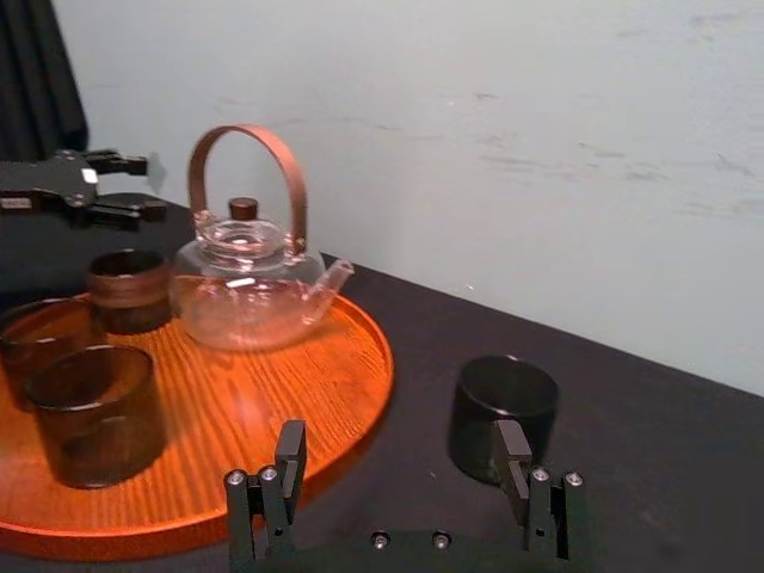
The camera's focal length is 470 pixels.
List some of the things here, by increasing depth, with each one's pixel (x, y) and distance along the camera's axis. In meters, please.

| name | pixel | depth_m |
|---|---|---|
| brown glass cup | [98, 417] | 0.257 |
| black cup | [490, 389] | 0.340 |
| round wooden tray | [225, 412] | 0.342 |
| brown glass cup | [34, 336] | 0.365 |
| glass teapot | [244, 282] | 0.390 |
| brown glass cup | [128, 288] | 0.404 |
| black curtain | [42, 114] | 0.907 |

